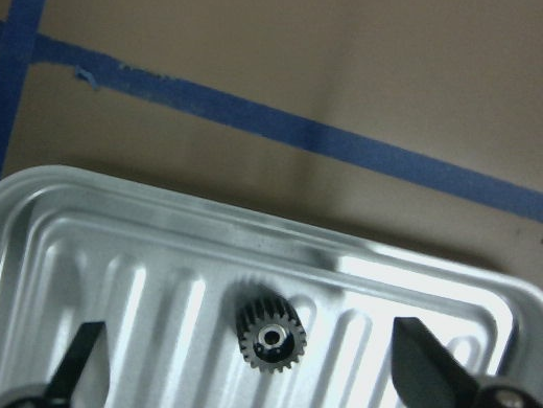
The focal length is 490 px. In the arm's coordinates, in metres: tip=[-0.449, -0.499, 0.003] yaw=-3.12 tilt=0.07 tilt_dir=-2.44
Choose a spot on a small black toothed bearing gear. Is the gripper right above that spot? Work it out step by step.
Small black toothed bearing gear: pixel (269, 330)
Where the gripper would land: (246, 332)
Gap right in the picture ≈ 0.007 m
Gap up in the picture ≈ 0.002 m
Picture right, in the arm's axes = (cos(yaw), sin(yaw)) = (cos(-3.12), sin(-3.12)) = (-1.000, -0.022)
Picture up, in the arm's axes = (-sin(yaw), cos(yaw)) = (0.022, -1.000)
Move = gap right × picture right + gap up × picture up = 0.007 × (-1.000, -0.022) + 0.002 × (0.022, -1.000) = (-0.007, -0.002) m
New position = tip + move = (-0.449, -0.499) + (-0.007, -0.002) = (-0.456, -0.501) m
Distance to move = √((-0.007)² + (-0.002)²) = 0.007 m
Lined up (within 0.02 m)? 0.007 < 0.02, so yes
